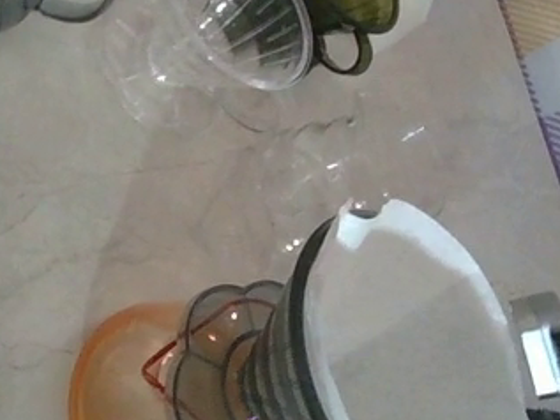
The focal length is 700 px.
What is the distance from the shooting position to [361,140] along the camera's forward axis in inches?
22.18

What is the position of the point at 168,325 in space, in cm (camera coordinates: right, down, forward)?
(-6.1, 6.3, 37.6)

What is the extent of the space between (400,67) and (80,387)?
438 mm

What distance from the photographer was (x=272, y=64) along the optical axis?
0.411 metres

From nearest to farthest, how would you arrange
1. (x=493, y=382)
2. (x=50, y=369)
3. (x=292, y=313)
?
(x=292, y=313) < (x=493, y=382) < (x=50, y=369)

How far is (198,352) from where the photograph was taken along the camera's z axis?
0.271 m

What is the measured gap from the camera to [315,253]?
220 mm

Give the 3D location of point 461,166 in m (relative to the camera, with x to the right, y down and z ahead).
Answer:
(0.171, -0.041, 0.666)

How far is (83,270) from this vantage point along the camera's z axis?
0.352 m

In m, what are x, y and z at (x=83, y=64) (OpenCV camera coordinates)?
(-0.114, -0.085, 0.396)

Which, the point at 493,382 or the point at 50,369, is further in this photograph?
the point at 50,369

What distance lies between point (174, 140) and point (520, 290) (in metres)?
0.391

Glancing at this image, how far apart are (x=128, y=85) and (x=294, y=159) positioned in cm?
13.9

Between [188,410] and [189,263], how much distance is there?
0.485ft

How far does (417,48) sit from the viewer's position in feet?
2.253

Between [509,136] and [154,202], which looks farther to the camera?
[509,136]

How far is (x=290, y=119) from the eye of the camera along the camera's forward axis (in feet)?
1.672

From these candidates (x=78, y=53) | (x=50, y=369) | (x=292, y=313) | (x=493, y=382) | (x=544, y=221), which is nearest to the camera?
(x=292, y=313)

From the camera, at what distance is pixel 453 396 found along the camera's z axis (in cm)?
22.8

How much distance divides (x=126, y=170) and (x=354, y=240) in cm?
20.4

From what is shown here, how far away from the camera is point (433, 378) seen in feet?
0.741

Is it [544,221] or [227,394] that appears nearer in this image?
[227,394]

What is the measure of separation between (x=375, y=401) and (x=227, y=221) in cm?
23.7
